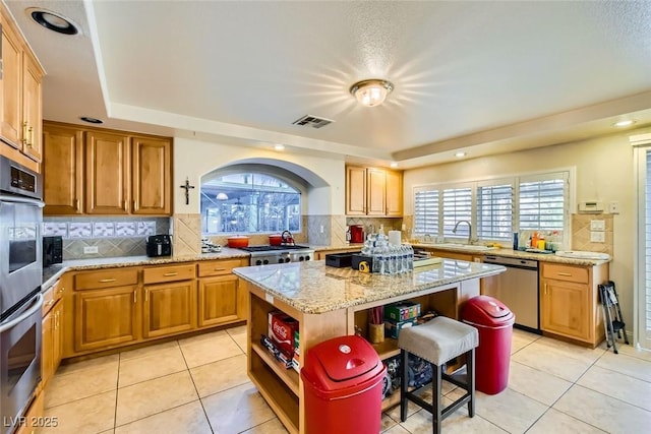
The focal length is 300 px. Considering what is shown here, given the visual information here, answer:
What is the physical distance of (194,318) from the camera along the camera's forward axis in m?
3.45

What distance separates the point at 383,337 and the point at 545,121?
2858mm

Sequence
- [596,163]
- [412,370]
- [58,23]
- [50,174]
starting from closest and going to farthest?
[58,23]
[412,370]
[50,174]
[596,163]

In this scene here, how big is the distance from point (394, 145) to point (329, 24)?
2949mm

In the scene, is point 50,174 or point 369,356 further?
point 50,174

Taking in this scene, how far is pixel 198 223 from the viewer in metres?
3.70

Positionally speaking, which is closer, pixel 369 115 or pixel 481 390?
pixel 481 390

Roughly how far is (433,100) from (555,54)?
93 centimetres

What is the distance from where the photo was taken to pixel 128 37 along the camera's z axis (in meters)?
1.84

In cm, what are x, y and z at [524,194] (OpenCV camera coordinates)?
(267, -30, 410)

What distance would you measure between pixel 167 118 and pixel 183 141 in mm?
480

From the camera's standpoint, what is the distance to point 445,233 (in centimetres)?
510

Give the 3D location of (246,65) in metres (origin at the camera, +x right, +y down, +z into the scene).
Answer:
(-0.56, -1.09, 2.18)

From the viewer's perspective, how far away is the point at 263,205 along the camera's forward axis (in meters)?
4.88

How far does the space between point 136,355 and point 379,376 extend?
8.87ft

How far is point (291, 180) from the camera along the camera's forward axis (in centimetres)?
511

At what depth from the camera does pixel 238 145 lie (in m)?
3.88

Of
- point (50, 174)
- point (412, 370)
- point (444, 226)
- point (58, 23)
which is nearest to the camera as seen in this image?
point (58, 23)

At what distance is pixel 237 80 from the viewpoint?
242 centimetres

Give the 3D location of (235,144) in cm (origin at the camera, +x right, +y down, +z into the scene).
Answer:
(-113, -91, 383)

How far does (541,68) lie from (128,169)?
3911 mm

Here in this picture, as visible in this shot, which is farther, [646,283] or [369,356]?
[646,283]

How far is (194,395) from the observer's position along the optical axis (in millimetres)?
2371
